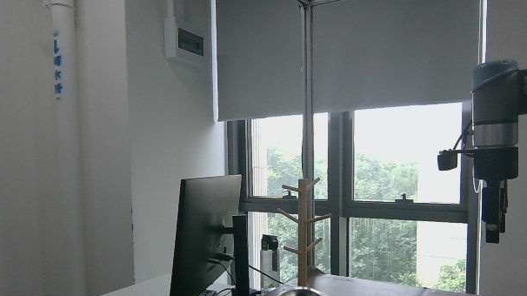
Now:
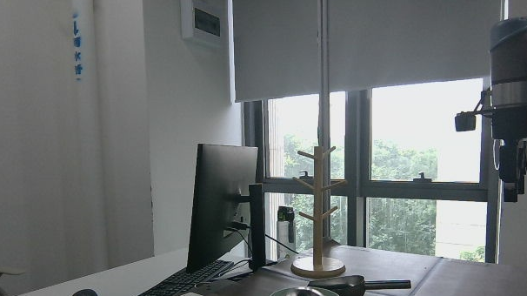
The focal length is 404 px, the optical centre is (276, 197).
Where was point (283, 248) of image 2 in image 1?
[267, 278]
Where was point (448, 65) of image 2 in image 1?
[428, 90]
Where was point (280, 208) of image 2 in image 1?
[264, 236]
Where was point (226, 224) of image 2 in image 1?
[209, 255]
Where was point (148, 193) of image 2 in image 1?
[128, 215]
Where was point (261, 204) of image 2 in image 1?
[245, 236]
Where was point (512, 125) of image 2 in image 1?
[494, 167]
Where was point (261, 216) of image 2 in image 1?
[245, 249]
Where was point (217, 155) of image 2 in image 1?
[201, 189]
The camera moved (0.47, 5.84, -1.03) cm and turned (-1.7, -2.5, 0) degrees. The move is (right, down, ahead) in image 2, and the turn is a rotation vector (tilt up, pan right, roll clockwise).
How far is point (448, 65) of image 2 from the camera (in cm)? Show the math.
Same point in image 1: (428, 90)
Lens distortion: small
With the camera's turn undone = (428, 90) rotated by (1.7, 2.5, 0) degrees = (450, 75)
Parallax in y = 75 - 65 = 10 px
Pixels from centre = 75 - 197 = -122 px
Depth = (focal length · move down - pixels from centre · move ahead) / parallax = (404 · 5.84 - (-122) · (-1.03)) / 10 = (2359.36 - 125.66) / 10 = 2233.7 / 10 = 223.4 cm
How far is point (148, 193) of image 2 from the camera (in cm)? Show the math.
Same point in image 1: (128, 215)
Lens distortion: small
With the camera's turn undone = (128, 215) rotated by (1.7, 2.5, 0) degrees = (148, 203)
Parallax in y = 203 - 193 = 10 px
Pixels from centre = 203 - 197 = 6 px
Depth = (focal length · move down - pixels from centre · move ahead) / parallax = (404 · 5.84 - 6 · (-1.03)) / 10 = (2359.36 - (-6.18)) / 10 = 2365.54 / 10 = 236.6 cm
